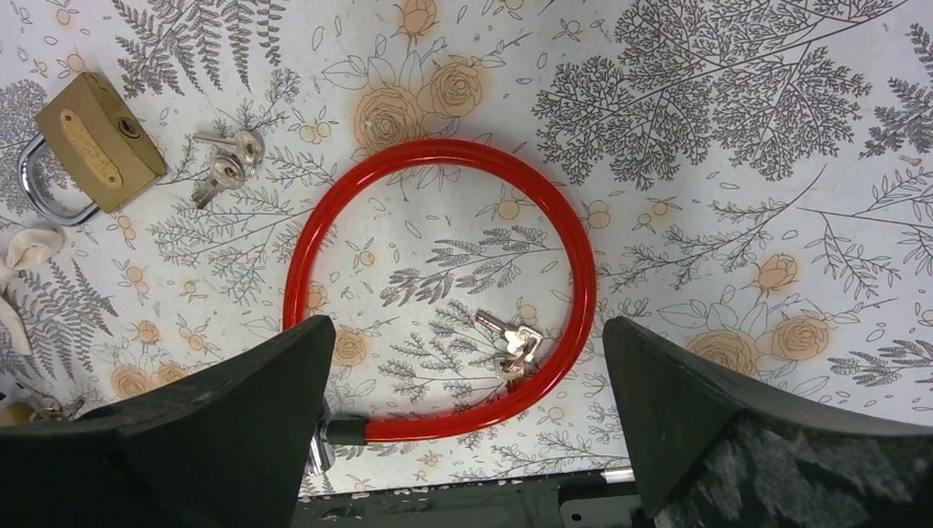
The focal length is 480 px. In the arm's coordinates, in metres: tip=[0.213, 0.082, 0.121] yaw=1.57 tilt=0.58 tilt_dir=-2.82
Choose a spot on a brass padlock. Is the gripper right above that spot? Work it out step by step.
Brass padlock: at (105, 151)
Going straight down, the gripper lands at: (515, 234)
Gap right in the image ≈ -0.238 m
Gap up in the image ≈ 0.045 m
Image right, in the arm's axes = (cos(yaw), sin(yaw)) = (cos(1.57), sin(1.57)) = (0.001, 1.000)
Image up, in the arm's axes = (-sin(yaw), cos(yaw)) = (-1.000, 0.001)
Move = gap right × image right + gap up × image up = -0.238 × (0.001, 1.000) + 0.045 × (-1.000, 0.001) = (-0.045, -0.238) m
Goal = tip + move = (0.213, 0.082) + (-0.045, -0.238) = (0.168, -0.156) m
Distance to move = √((-0.045)² + (-0.238)²) = 0.242 m
Lined up (within 0.02 m)? 0.242 ≥ 0.02, so no
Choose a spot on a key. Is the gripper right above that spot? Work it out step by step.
Key: at (228, 175)
Going straight down, the gripper lands at: (515, 234)
Gap right in the image ≈ -0.170 m
Gap up in the image ≈ 0.030 m
Image right, in the arm's axes = (cos(yaw), sin(yaw)) = (cos(1.57), sin(1.57)) = (0.001, 1.000)
Image up, in the arm's axes = (-sin(yaw), cos(yaw)) = (-1.000, 0.001)
Move = gap right × image right + gap up × image up = -0.170 × (0.001, 1.000) + 0.030 × (-1.000, 0.001) = (-0.030, -0.170) m
Goal = tip + move = (0.213, 0.082) + (-0.030, -0.170) = (0.183, -0.088) m
Distance to move = √((-0.030)² + (-0.170)²) = 0.173 m
Lined up (within 0.02 m)? 0.173 ≥ 0.02, so no
